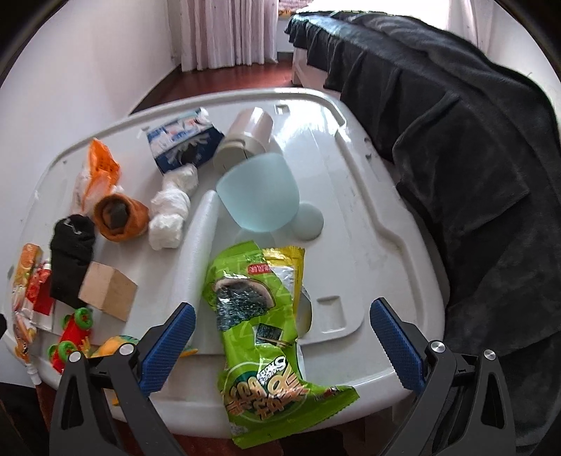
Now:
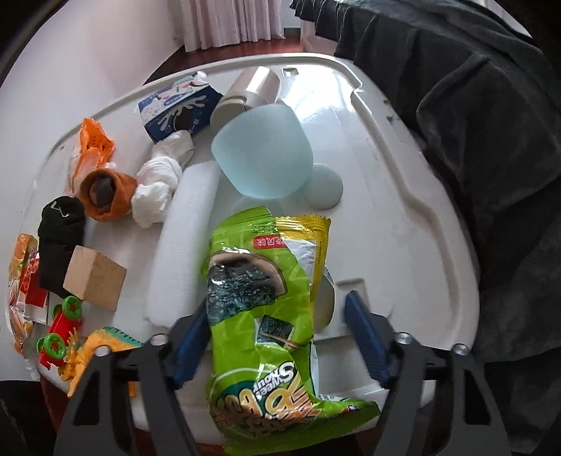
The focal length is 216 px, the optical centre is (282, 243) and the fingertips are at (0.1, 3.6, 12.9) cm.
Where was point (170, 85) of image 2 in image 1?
[175, 117]
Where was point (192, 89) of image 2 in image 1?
[197, 127]
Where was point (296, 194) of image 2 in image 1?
[285, 228]
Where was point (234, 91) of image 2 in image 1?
[234, 134]
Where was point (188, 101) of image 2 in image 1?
[193, 138]
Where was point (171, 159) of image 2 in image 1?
[183, 193]
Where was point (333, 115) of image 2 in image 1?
[318, 154]
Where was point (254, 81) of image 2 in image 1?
[250, 124]
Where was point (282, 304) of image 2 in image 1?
[273, 314]
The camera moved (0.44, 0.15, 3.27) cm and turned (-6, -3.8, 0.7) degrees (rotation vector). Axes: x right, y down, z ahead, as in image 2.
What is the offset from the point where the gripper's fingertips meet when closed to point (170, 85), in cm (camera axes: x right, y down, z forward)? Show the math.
Match in image 1: (175, 117)
Lens distortion: too large to triangulate
Depth ≈ 15.3 cm
Right of the camera ≈ -11.4 cm
Down from the camera ≈ -16.1 cm
From the fingertips = (right, down, depth) - fingertips = (-11.4, -16.1, 15.3) - (0.1, 3.6, 12.9) = (-11.5, -19.7, 2.4) cm
Is that point where the fingertips would close? no
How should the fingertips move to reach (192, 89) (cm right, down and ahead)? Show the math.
Match in image 1: (197, 127)
Lens distortion: too large to triangulate
Depth ≈ 14.4 cm
Right of the camera ≈ -8.1 cm
Down from the camera ≈ -13.8 cm
From the fingertips = (right, down, depth) - fingertips = (-8.1, -13.8, 14.4) - (0.1, 3.6, 12.9) = (-8.2, -17.4, 1.5) cm
Is that point where the fingertips would close? no
